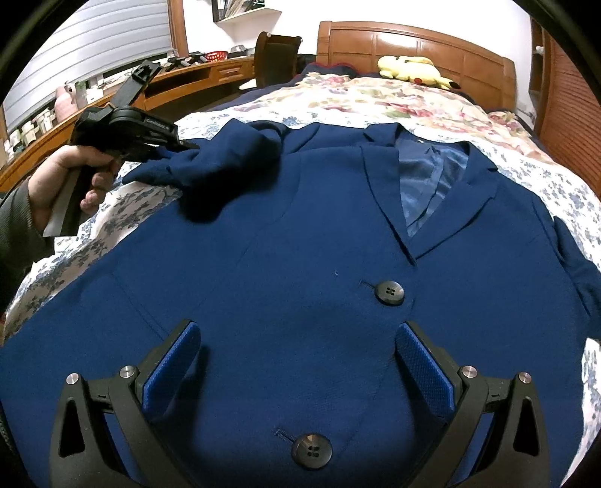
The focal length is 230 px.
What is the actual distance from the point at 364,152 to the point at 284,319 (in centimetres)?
20.5

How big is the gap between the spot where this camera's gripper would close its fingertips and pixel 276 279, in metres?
0.030

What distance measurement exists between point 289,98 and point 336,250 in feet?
2.492

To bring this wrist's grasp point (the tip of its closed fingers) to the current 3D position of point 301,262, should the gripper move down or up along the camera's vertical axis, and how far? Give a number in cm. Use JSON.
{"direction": "up", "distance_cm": 3.2}

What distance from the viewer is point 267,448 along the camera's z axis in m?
0.076

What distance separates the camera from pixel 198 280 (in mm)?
148

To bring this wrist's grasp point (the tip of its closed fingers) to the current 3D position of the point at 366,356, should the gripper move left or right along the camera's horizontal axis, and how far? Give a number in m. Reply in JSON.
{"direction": "right", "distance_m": 0.033}

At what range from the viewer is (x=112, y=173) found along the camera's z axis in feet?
0.574

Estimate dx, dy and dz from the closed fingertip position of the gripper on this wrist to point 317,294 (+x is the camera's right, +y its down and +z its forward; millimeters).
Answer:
(10, -14, 7)

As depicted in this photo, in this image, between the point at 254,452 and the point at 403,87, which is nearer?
the point at 254,452

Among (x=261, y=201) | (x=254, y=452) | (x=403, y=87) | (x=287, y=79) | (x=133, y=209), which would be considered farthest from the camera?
(x=287, y=79)

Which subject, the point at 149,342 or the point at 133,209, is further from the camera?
the point at 133,209

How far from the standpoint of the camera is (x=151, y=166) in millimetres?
255

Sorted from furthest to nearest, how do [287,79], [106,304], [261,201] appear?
[287,79], [261,201], [106,304]

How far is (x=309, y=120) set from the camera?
428mm

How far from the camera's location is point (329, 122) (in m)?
0.409

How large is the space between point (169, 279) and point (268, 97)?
2.757 feet

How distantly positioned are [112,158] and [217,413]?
0.838 ft

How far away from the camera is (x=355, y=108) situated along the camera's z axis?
20.90 inches

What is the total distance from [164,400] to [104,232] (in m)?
0.263

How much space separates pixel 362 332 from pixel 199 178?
17.9 cm

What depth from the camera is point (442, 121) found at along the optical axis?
535 millimetres

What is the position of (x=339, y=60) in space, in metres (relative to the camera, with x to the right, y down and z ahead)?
(0.277, -1.331, 1.140)

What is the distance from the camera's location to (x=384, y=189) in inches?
8.32

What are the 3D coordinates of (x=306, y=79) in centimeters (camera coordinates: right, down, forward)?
(4.4, -98.7, 102.2)

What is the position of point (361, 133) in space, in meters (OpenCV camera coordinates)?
(0.099, -0.191, 0.316)
